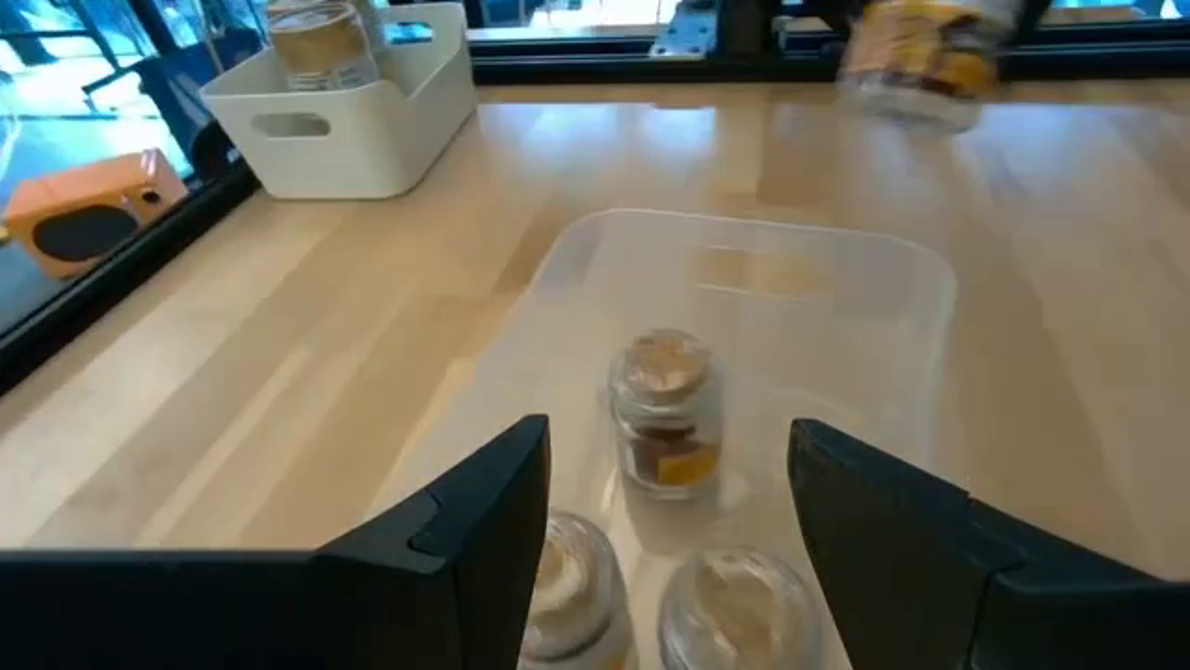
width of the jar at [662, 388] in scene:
3.8 cm
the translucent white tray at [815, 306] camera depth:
30.9 cm
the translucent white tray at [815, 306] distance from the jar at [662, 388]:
14.7 cm
